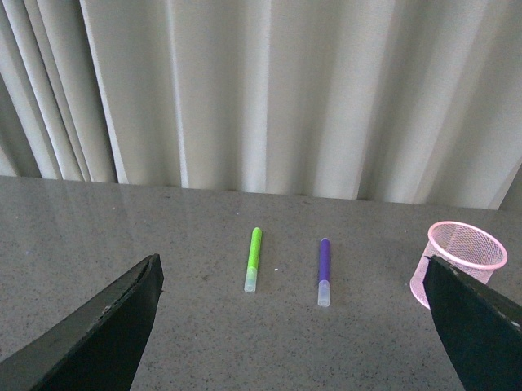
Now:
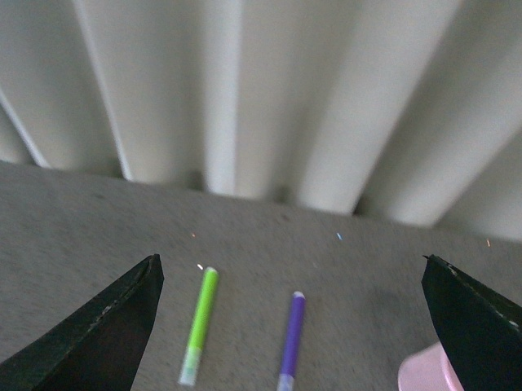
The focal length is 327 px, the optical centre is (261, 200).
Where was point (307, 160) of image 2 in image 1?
[317, 152]
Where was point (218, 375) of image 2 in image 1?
[272, 285]
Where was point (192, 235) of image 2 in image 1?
[238, 214]
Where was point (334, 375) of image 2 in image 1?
[359, 284]
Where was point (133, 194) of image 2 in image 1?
[190, 194]
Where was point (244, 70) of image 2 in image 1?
[272, 84]
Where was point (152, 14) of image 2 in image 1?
[214, 58]
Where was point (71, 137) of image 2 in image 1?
[148, 152]
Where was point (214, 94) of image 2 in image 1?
[252, 107]
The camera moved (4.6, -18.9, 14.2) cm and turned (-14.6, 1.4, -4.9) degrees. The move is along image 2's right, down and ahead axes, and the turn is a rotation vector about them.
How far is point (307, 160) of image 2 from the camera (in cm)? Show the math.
Same point in image 1: (317, 152)
Lens distortion: small
Corrected for the turn = (317, 152) rotated by (14.6, -1.4, 4.9) degrees = (320, 67)
Parallax in y = 67 - 160 = -93 px
Pixels from centre = 67 - 200 = -133 px
Depth = (focal length × move down - pixels from centre × move ahead) / parallax = (327 × (-18.9) - (-133) × 14.2) / (-93) = (-6180.3 - (-1888.6)) / (-93) = -4291.7 / (-93) = 46.1 cm
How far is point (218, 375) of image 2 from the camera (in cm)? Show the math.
Same point in image 1: (272, 285)
Lens distortion: small
Corrected for the turn = (272, 285) rotated by (14.6, -1.4, 4.9) degrees = (260, 200)
Parallax in y = 200 - 375 = -175 px
Pixels from centre = 200 - 200 = 0 px
Depth = (focal length × move down - pixels from centre × move ahead) / parallax = (327 × (-18.9) - 0 × 14.2) / (-175) = (-6180.3 - 0) / (-175) = -6180.3 / (-175) = 35.3 cm
